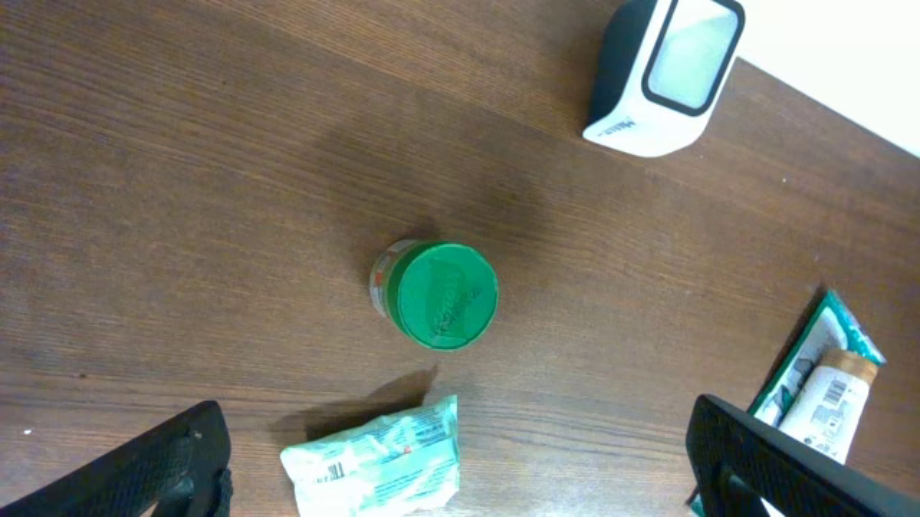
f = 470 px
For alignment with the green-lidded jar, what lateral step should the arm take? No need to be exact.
17 mm left, roughly.
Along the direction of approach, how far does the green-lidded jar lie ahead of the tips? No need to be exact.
173 mm from the fingertips.
